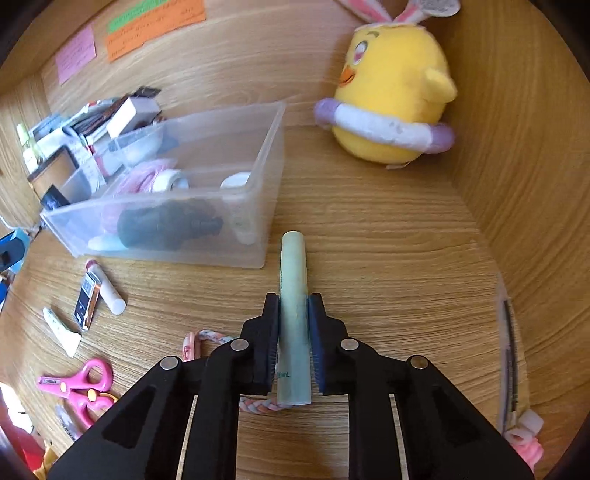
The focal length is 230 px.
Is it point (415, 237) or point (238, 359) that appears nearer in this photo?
point (238, 359)

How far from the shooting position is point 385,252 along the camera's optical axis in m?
0.166

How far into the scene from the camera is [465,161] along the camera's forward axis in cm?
18.3

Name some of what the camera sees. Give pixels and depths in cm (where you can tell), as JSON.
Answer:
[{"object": "braided hair tie", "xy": [258, 403]}, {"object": "lip balm", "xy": [107, 288], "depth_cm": 14.3}, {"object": "small dark box", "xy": [87, 301]}, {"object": "pale green tube", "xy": [293, 295], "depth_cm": 12.0}, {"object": "bin", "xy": [275, 148]}]

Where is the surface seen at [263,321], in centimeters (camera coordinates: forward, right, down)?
(9.5, -1.2, 3.3)

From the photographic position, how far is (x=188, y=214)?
0.409 feet

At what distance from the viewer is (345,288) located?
149mm

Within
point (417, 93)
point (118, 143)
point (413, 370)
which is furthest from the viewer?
point (118, 143)

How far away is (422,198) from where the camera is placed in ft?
0.671

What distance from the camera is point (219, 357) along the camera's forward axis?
7.0cm

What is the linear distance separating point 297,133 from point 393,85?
0.617ft

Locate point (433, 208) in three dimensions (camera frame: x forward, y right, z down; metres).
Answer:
(0.194, 0.143, -0.037)

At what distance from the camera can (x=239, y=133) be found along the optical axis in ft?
0.769

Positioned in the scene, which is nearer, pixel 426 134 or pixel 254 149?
pixel 426 134

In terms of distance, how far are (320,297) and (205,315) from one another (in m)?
0.082

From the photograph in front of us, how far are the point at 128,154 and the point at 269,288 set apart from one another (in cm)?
30.0

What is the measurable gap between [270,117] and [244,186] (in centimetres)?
15.2

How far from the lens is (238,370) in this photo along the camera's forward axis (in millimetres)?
70
